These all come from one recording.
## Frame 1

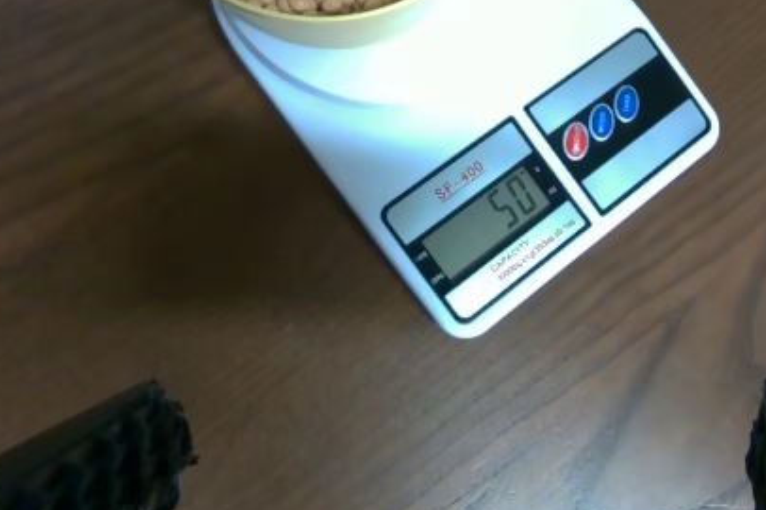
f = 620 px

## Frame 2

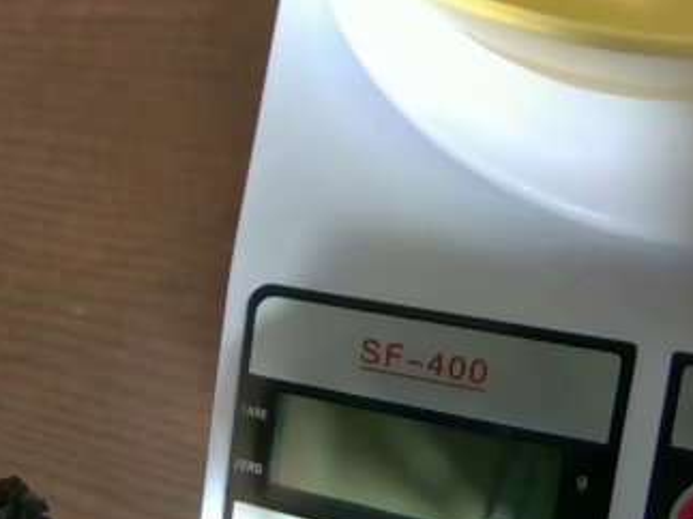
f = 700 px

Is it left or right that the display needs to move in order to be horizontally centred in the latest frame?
left

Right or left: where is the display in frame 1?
right

